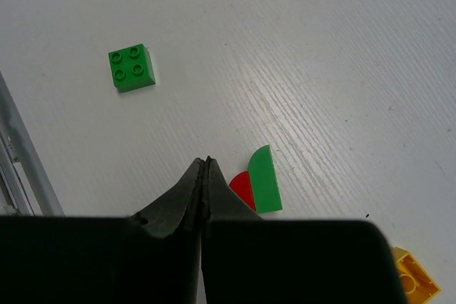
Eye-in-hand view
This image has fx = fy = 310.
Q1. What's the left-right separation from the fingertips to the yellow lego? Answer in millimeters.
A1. 146 millimeters right

